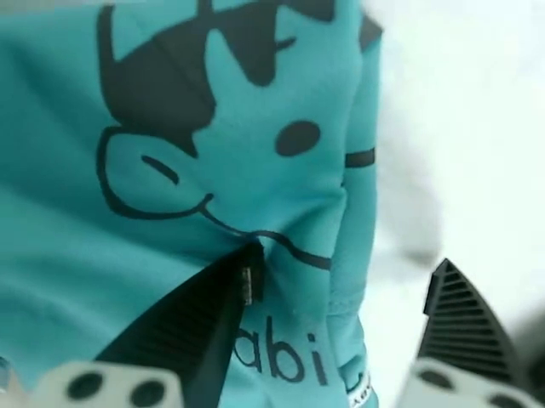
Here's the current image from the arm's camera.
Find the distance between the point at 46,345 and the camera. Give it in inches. 5.9 inches
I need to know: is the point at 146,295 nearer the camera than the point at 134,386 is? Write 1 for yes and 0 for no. 0
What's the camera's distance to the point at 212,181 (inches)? 4.6 inches
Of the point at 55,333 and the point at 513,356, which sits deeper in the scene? the point at 55,333
